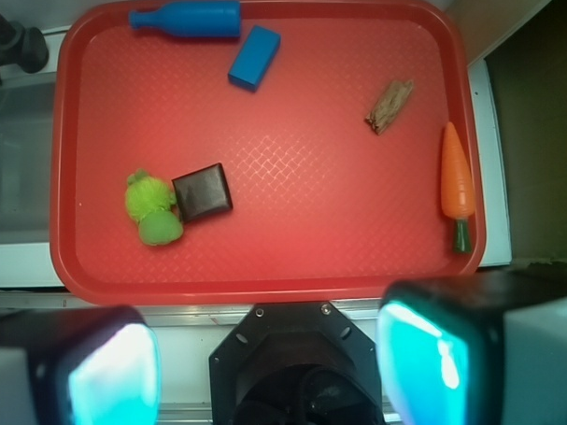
For this image, determine the depth of the wood chip near (x=390, y=106). No need to be exact. Don't use digits.
Answer:
thirteen inches
the depth at the red tray near (x=313, y=269)? No need to be exact. Don't use digits.
Answer:
twelve inches
what is distance of the surface at (x=154, y=203) to the camera
No need to be exact. Don't use digits.
Answer:
eleven inches
From where this photo was taken, how far away is the green plush turtle near (x=149, y=207)? No need to be exact. Don't use digits.
Answer:
eleven inches
Let me check the distance from the orange toy carrot near (x=455, y=176) to the green plush turtle near (x=149, y=207). No need to be exact. Don't use digits.
Answer:
twelve inches
How much distance separates the camera from the blue bottle near (x=188, y=18)? No need to be exact. Don't use digits.
Answer:
twelve inches
At what distance from the camera does the orange toy carrot near (x=455, y=176) appear? No need to be exact. Don't use digits.
Answer:
twelve inches
